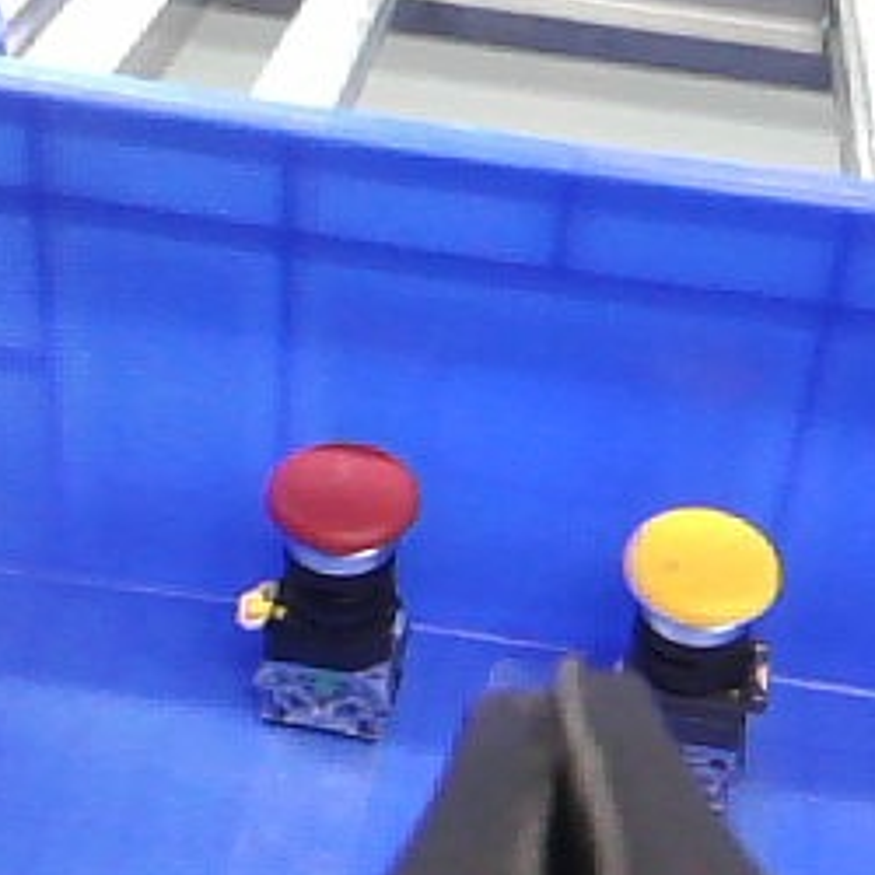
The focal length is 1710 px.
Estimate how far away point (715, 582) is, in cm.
40.3
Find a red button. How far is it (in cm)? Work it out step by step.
Location: (348, 502)
Edge pixels: (267, 498), (418, 498)
Size in pixels = 418 - 267 = 151 px
True size: about 3.6 cm
Distance = focal length * true size / size in pixels = 1710 * 3.6 / 151 = 40.8 cm
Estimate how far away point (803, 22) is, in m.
0.991
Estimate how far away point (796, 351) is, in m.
0.421
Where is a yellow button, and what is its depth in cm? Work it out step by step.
Location: (698, 565)
Edge pixels: (624, 568), (778, 568)
Size in pixels = 778 - 624 = 154 px
True size: about 3.7 cm
Distance = focal length * true size / size in pixels = 1710 * 3.7 / 154 = 41.1 cm
